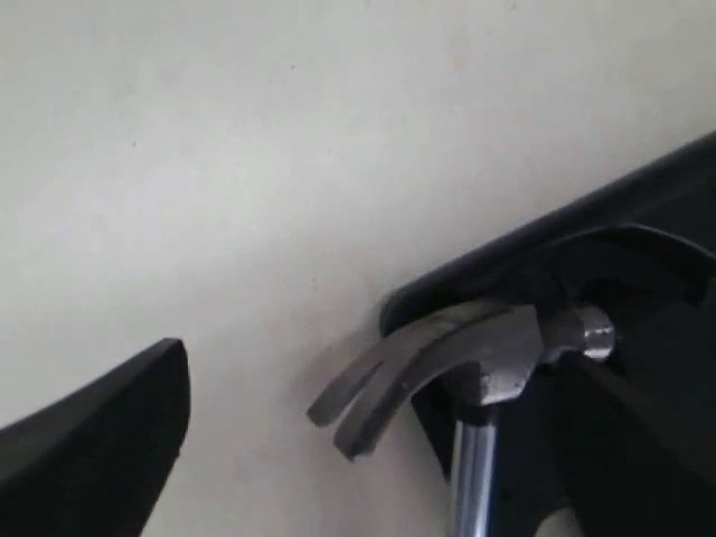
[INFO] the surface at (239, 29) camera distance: 7.9 inches
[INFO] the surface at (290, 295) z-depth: 8.0 inches
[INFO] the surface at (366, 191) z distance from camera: 8.2 inches
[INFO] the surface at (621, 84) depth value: 8.9 inches
